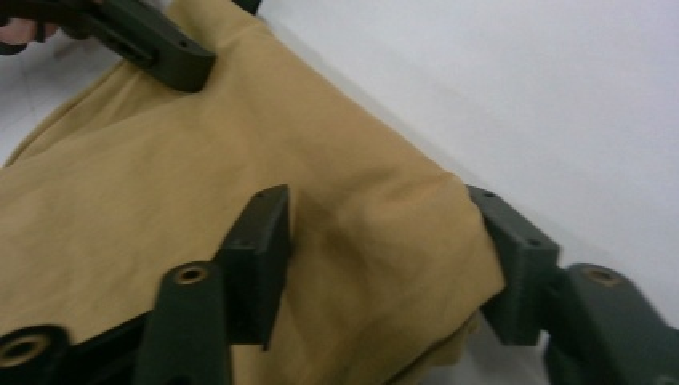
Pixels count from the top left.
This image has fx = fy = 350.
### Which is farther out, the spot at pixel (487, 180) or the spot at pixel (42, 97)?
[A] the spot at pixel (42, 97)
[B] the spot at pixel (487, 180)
A

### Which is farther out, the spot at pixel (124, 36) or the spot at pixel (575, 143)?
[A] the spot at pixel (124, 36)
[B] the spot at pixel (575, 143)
A

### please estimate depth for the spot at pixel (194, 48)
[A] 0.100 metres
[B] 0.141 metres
B

